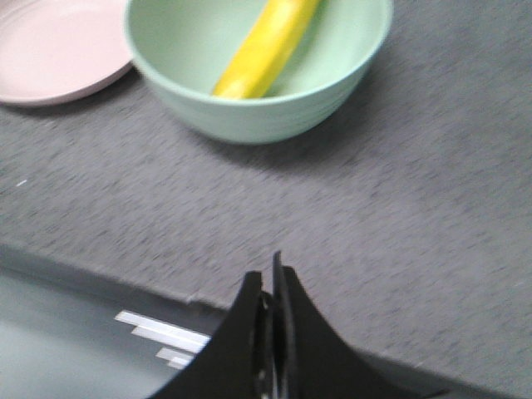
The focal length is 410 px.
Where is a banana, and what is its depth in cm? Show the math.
Pixel: (270, 43)
Opposite edges: (247, 35), (287, 60)
Apparent size = √((287 - 247)² + (60 - 35)²) = 47 px
True size ≈ 4.0 cm
Depth = focal length · true size / apparent size = 410 · 4.0 / 47 = 34.9 cm
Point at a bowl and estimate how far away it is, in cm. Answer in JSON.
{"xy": [184, 41], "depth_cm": 37.3}
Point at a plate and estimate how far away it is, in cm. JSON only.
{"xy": [63, 49], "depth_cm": 42.5}
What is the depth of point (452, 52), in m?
0.416
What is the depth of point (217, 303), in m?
0.289
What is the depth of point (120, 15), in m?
0.444
